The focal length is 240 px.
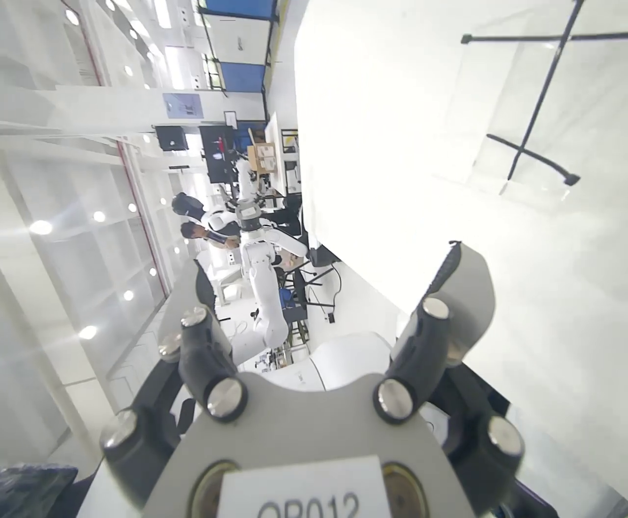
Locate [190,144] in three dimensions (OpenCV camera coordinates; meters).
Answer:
(-3.197, -2.629, 5.498)

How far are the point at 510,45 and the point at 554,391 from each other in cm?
25.3

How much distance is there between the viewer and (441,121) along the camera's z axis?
22.1 centimetres

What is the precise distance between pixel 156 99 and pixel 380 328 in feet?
19.122

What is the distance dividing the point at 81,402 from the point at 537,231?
6029 millimetres

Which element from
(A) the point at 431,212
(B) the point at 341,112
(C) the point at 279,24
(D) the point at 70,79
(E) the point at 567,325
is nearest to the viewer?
(E) the point at 567,325

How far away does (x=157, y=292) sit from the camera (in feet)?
18.043

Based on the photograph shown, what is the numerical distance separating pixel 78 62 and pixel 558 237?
6.711 m

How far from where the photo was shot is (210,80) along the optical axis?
4801 mm

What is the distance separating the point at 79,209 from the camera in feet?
12.426

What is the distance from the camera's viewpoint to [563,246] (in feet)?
0.479

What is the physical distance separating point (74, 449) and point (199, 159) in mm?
6021

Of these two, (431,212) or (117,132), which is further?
(117,132)

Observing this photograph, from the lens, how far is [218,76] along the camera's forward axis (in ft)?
15.758

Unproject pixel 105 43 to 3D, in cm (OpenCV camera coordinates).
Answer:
(-399.5, -386.8, 404.4)

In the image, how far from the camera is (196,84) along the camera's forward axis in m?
5.024

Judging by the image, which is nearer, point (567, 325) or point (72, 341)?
point (567, 325)

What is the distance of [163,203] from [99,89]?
2460 mm

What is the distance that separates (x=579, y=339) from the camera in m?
0.144

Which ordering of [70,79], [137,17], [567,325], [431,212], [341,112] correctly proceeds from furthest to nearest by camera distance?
[137,17] > [70,79] > [341,112] > [431,212] > [567,325]

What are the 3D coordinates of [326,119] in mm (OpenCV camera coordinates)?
(21, -292, 496)

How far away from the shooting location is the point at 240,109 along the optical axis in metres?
5.149
